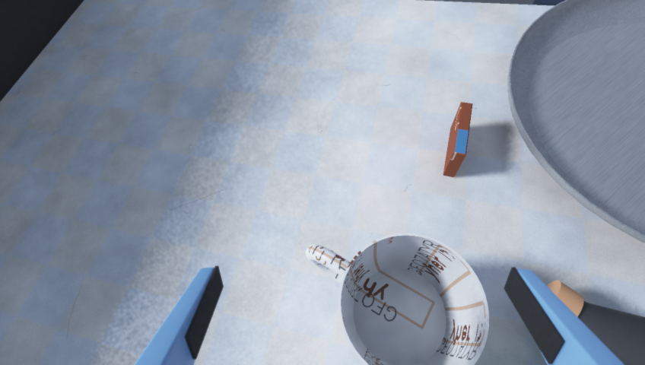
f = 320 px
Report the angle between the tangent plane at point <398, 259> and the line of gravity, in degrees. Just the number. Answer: 6
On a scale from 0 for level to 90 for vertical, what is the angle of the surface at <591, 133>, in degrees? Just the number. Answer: 0
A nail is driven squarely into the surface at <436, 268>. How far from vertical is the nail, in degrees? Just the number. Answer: 86
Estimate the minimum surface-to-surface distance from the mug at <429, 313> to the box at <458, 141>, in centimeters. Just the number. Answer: 8.2
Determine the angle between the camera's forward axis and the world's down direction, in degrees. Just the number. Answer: 27
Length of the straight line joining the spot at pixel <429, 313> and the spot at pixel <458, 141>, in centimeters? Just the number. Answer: 12.8
